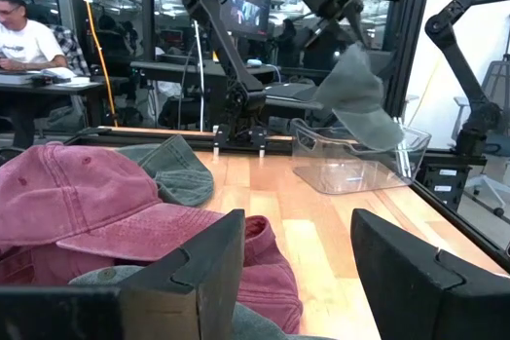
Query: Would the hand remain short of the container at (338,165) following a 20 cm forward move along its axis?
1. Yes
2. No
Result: 1
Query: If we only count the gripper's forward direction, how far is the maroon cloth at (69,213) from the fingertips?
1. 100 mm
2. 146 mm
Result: 2
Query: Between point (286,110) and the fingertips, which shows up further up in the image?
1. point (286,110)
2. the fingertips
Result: 1
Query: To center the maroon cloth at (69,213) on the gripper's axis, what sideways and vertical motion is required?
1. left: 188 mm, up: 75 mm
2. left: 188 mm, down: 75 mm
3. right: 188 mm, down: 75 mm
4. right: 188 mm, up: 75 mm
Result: 2
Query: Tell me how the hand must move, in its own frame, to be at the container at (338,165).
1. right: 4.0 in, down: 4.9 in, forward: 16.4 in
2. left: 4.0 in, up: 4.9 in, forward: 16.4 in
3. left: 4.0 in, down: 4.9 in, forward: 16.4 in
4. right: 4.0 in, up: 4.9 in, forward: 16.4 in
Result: 1
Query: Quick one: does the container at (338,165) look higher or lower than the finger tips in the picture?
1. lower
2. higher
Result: 2
